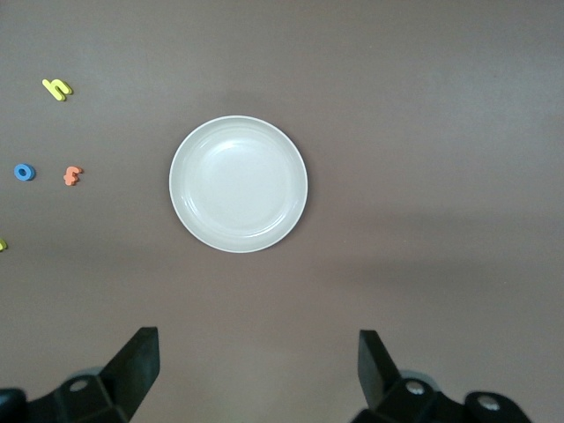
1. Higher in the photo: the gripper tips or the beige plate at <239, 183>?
the beige plate at <239, 183>
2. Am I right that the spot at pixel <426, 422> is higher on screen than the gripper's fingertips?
no
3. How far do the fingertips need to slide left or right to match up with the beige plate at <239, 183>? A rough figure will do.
5cm to the left
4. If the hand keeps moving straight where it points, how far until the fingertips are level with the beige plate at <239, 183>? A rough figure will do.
roughly 36cm
